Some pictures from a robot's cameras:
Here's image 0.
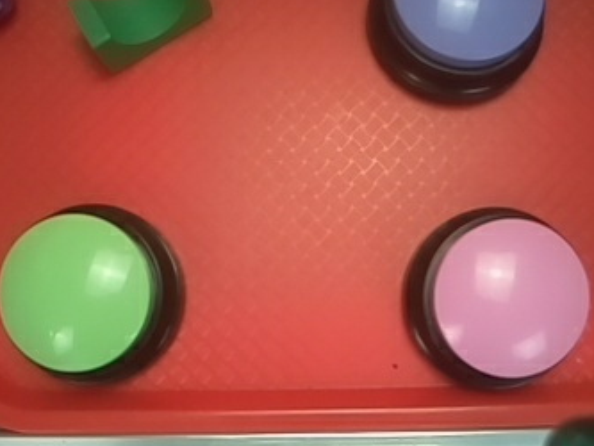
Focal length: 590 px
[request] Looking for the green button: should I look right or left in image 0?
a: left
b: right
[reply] a
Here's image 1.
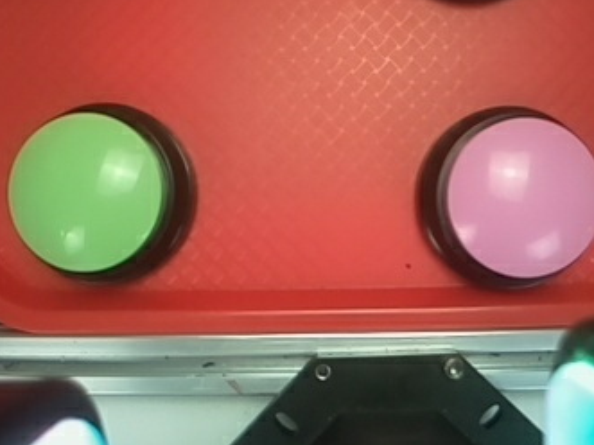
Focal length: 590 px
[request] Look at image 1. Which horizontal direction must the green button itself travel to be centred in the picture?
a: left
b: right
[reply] b
